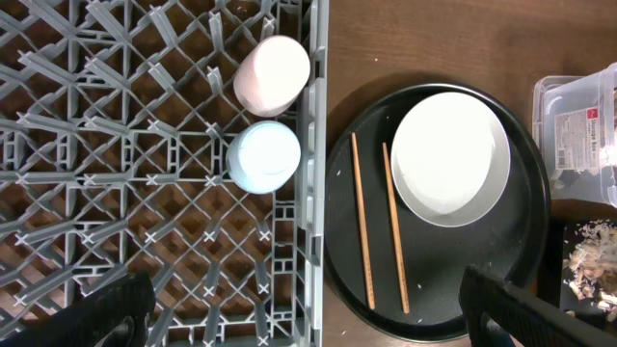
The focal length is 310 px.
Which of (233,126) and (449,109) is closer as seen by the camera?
(233,126)

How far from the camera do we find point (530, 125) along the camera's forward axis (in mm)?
485

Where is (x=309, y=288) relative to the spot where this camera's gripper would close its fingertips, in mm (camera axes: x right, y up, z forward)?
(2, -86, 231)

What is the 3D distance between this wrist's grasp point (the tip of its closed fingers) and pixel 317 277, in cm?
22.9

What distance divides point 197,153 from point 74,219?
15.0 centimetres

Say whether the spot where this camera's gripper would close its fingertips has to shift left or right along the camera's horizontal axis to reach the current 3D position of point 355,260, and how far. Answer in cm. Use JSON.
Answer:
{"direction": "right", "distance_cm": 6.3}

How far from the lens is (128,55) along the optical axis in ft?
1.18

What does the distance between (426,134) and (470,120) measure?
74mm

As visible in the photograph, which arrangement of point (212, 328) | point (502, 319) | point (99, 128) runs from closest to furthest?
point (502, 319) < point (99, 128) < point (212, 328)

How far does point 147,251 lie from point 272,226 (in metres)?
0.15

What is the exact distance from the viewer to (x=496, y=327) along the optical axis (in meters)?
0.08

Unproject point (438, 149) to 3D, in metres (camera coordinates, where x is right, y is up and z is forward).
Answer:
(0.184, 0.035, 0.447)

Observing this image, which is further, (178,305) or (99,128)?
(178,305)

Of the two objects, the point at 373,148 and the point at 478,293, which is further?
the point at 373,148

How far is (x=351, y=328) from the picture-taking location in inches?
16.89

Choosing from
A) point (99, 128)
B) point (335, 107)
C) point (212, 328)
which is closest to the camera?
point (99, 128)

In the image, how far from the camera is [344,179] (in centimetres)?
42.1

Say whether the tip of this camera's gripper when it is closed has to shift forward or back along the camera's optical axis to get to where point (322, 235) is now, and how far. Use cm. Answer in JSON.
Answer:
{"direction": "forward", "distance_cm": 22.0}

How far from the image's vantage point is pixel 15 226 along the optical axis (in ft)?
1.10

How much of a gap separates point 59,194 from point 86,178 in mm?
40

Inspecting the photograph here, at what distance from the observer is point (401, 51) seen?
0.44 metres

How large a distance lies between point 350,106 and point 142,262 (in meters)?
0.33

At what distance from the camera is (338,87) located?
0.42 metres

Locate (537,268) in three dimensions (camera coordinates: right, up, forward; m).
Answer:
(0.344, -0.142, 0.467)

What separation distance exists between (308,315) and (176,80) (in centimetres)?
30.9

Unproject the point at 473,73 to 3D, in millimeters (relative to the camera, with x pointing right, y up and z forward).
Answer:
(246, 150, 466)

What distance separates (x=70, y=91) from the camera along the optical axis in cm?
34.5
